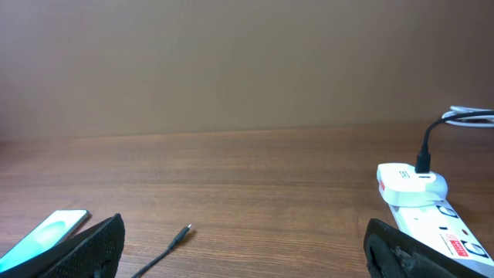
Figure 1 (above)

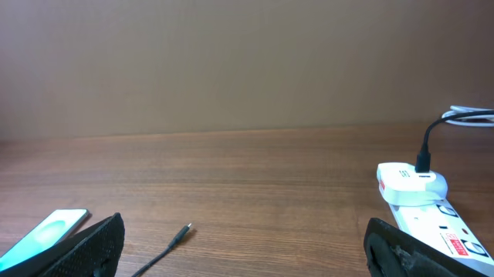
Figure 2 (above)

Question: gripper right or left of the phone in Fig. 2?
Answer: right

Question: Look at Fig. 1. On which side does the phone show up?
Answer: left

